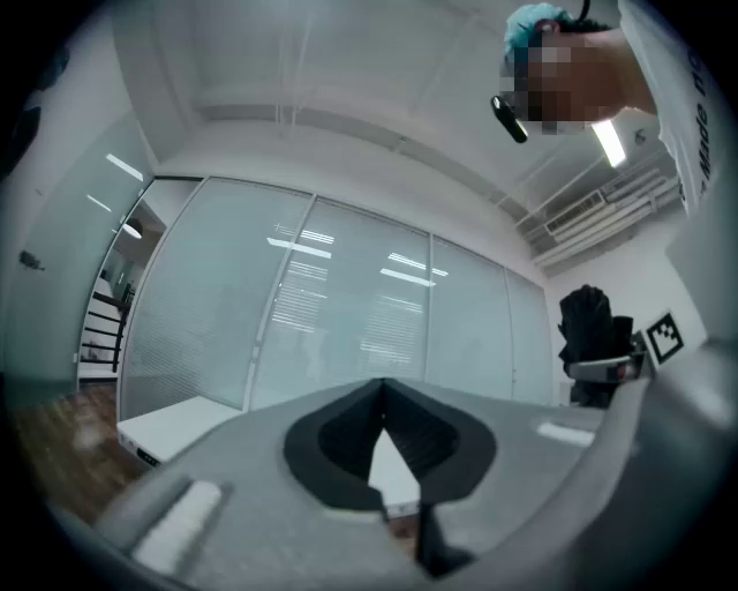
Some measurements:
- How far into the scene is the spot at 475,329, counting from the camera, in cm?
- 170.3 cm
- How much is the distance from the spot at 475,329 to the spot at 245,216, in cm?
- 245.2 cm
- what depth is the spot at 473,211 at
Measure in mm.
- 2445 mm
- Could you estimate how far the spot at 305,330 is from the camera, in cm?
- 109.7 cm
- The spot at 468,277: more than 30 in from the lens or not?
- Yes
